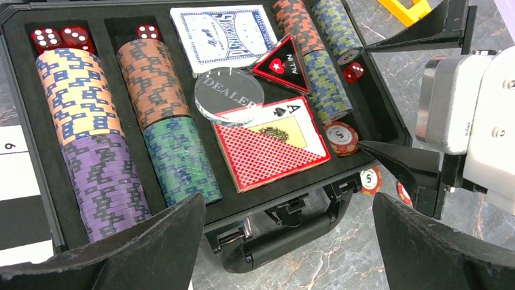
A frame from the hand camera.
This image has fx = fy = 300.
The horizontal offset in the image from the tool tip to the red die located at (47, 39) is 18.1 centimeters left.
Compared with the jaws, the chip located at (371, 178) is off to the right.
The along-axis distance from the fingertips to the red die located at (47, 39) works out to 13.2 centimeters.
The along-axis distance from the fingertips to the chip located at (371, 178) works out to 13.5 centimeters.
